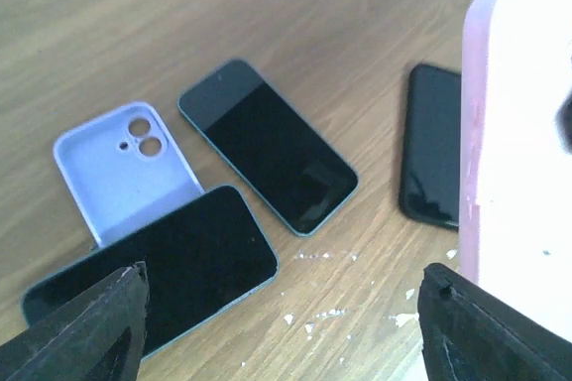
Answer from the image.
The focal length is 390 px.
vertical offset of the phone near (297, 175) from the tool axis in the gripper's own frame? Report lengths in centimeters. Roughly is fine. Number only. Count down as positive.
7
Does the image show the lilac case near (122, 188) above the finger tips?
yes
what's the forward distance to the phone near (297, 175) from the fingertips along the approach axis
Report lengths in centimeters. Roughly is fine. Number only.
19
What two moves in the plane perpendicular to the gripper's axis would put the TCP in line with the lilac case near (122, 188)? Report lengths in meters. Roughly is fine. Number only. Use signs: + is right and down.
[-0.11, 0.07]
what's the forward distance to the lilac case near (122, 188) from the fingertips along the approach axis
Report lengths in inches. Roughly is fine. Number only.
6
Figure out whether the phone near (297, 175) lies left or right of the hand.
right
